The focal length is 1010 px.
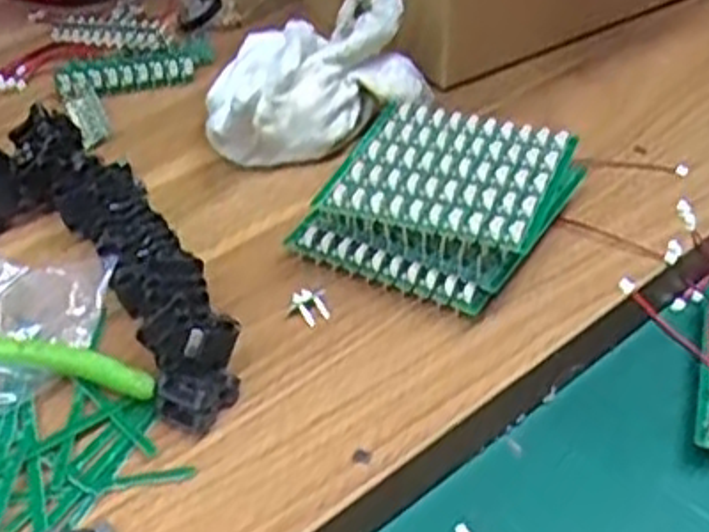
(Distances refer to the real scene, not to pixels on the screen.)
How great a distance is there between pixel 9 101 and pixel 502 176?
253 millimetres

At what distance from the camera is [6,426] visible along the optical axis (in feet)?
1.07

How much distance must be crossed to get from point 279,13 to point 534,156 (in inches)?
9.61

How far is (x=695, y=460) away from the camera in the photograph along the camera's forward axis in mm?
357

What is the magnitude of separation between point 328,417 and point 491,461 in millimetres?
62

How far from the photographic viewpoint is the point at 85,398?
33.9 centimetres

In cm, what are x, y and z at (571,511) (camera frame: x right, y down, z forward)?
(7.3, 8.3, 33.8)

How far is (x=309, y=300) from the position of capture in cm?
37.4

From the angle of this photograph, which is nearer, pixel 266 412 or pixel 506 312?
pixel 266 412

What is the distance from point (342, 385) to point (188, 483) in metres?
0.06

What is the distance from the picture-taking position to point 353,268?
0.38m

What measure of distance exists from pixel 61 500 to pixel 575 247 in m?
0.22

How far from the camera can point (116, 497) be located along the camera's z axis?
1.016 ft

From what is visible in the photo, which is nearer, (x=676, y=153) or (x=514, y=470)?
(x=514, y=470)

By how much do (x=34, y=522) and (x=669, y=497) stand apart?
0.21 m

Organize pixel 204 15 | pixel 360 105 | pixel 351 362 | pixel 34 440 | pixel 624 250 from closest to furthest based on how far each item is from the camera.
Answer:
pixel 34 440 < pixel 351 362 < pixel 624 250 < pixel 360 105 < pixel 204 15

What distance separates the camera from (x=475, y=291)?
0.36 m

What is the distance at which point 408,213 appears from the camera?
365 mm

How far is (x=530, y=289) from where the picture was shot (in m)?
0.38

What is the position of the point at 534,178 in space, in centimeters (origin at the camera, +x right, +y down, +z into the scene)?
(6.8, -3.3, 38.6)

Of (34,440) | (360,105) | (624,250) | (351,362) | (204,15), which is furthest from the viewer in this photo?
(204,15)

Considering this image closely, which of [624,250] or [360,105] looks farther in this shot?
[360,105]

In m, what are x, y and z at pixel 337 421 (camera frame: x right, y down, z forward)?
(-0.006, 0.051, 0.334)
